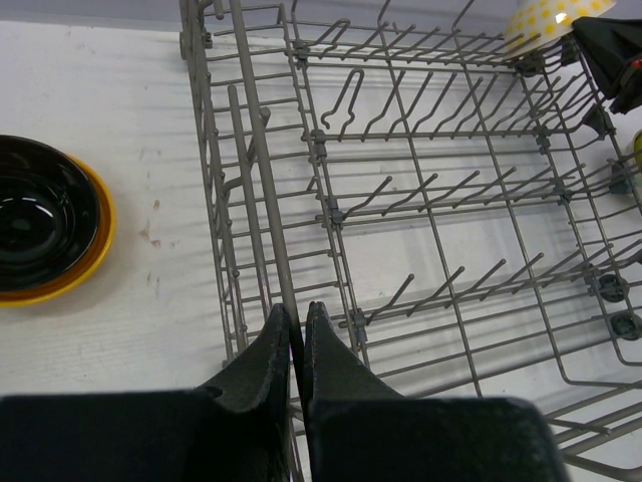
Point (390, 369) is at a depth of 14.8 in.
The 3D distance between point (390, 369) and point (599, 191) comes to 14.8 in.
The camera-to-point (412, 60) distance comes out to 18.5 in.
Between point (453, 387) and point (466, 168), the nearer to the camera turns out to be point (453, 387).
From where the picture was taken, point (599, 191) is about 20.0 in away.
